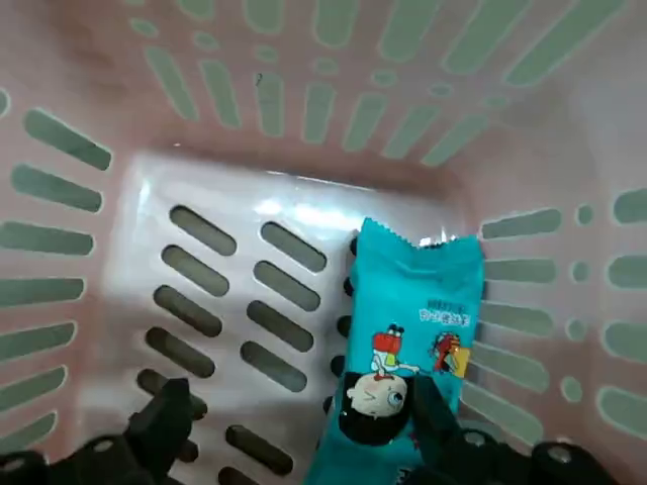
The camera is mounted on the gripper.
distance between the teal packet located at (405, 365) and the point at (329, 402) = 4.8 centimeters
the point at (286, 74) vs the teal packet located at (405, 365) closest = The point at (286, 74)
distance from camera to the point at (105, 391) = 16.5 centimeters
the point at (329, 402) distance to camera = 17.2 centimeters
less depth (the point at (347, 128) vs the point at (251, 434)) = The point at (347, 128)
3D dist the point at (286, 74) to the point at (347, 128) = 3.5 centimeters
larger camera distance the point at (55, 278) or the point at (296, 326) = The point at (296, 326)
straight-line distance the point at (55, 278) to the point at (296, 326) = 9.4 centimeters
